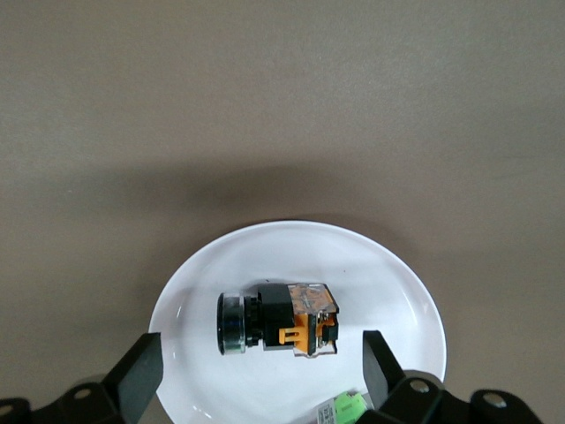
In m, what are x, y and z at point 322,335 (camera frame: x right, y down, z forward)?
(0.021, 0.066, 0.186)

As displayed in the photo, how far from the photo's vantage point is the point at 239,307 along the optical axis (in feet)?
0.619

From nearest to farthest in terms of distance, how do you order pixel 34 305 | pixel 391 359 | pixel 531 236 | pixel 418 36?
pixel 391 359, pixel 418 36, pixel 531 236, pixel 34 305

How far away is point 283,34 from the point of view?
0.612 feet

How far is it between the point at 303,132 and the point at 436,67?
81 millimetres

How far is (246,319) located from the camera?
0.188m

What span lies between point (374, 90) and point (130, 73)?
14.0 cm

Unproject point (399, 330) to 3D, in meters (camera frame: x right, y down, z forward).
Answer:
(0.074, 0.076, 0.219)

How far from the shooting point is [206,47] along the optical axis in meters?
0.190

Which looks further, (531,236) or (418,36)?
(531,236)

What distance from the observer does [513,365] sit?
0.226 metres

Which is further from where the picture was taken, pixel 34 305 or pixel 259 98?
pixel 34 305

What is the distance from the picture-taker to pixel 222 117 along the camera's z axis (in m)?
0.198

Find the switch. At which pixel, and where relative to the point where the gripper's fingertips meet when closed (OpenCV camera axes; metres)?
(277,320), offset (0.007, -0.002, 0.021)

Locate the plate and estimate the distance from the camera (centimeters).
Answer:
(387,283), 21.1 centimeters

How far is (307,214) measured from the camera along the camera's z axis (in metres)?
0.210

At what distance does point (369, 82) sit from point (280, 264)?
0.387 feet

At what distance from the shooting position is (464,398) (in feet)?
0.768
